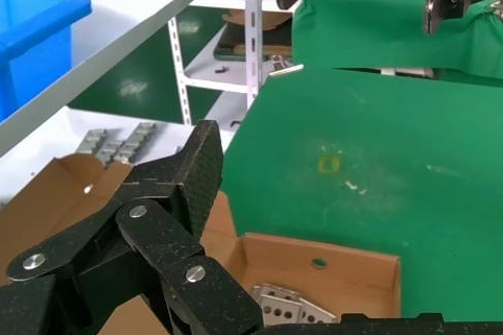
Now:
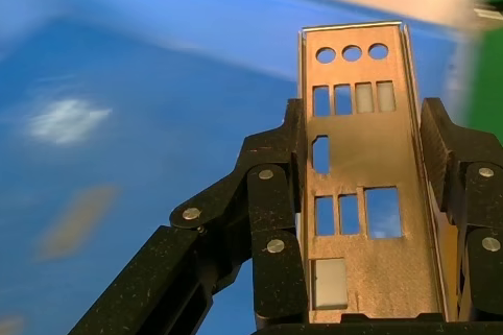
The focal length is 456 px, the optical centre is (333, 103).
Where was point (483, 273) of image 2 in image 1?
on the gripper
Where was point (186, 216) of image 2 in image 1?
on the gripper
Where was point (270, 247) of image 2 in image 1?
on the gripper
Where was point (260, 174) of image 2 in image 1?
on the gripper
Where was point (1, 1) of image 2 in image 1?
out of view
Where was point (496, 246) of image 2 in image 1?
on the gripper
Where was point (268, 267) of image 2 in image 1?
on the gripper
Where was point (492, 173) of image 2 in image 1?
on the gripper
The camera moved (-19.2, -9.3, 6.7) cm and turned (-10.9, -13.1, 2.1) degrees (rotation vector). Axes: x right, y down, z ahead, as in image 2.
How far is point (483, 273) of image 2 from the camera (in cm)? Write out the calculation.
In image 1: it moves with the camera, so can't triangulate
Depth ~ 8.6 cm
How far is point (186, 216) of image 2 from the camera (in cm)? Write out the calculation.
In image 1: it moves with the camera, so can't triangulate
Depth ~ 10.5 cm
